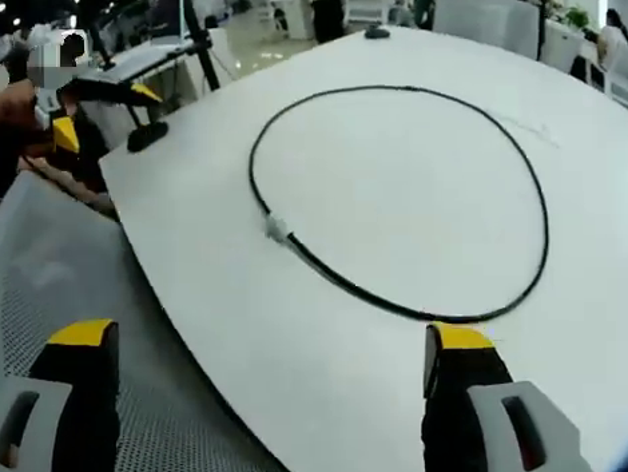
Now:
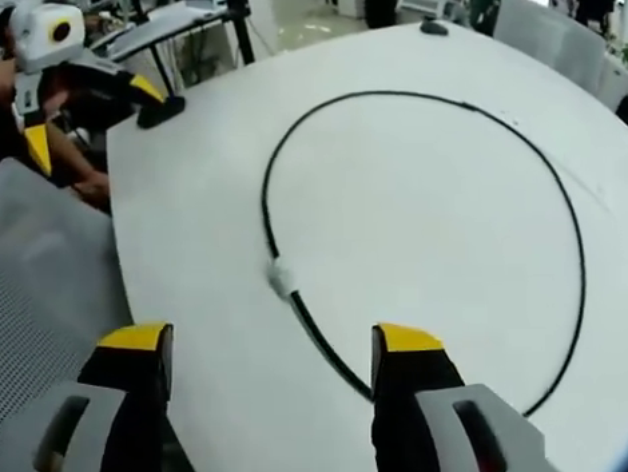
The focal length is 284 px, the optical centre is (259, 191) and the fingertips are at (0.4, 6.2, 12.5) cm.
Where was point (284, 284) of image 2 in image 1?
[282, 233]
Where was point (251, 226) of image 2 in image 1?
[245, 204]
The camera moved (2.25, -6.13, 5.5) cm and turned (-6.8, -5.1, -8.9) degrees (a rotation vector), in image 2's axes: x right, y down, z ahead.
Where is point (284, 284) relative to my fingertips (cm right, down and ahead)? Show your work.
Match in image 1: (282, 233)
Lens distortion: small
With the camera's turn undone = (282, 233) rotated by (6.8, 5.1, 8.9) degrees = (303, 204)
Parallax in y = 204 - 284 = -80 px
Pixels from centre = 204 - 191 = 13 px
Depth = (focal length · move down - pixels from centre · move ahead) / parallax = (284 · (-6.13) - 13 · 5.5) / (-80) = (-1740.92 - 71.5) / (-80) = -1812.42 / (-80) = 22.7 cm
Right of the camera ≈ 2.0 cm
Down from the camera ≈ 7.8 cm
Offset = (right, down, depth) - fingertips = (2.0, 7.8, 22.7) - (0.4, 6.2, 12.5) = (1.6, 1.6, 10.2) cm
Between the fingers? no
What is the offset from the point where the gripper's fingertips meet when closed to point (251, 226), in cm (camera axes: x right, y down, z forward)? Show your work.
Match in image 1: (245, 204)
Lens distortion: small
With the camera's turn undone = (245, 204) rotated by (6.8, 5.1, 8.9) degrees = (271, 170)
Parallax in y = 170 - 226 = -56 px
Pixels from centre = 170 - 191 = -21 px
Depth = (focal length · move down - pixels from centre · move ahead) / parallax = (284 · (-6.13) - (-21) · 5.5) / (-56) = (-1740.92 - (-115.5)) / (-56) = -1625.42 / (-56) = 29.0 cm
Right of the camera = (x - centre x) · depth / focal length = (251 - 259) · 29.0 / 284 = -0.8 cm
Down from the camera = (y - centre y) · depth / focal length = (226 - 191) · 29.0 / 284 = 3.6 cm
Offset = (right, down, depth) - fingertips = (-0.8, 3.6, 29.0) - (0.4, 6.2, 12.5) = (-1.2, -2.6, 16.5) cm
Between the fingers? no
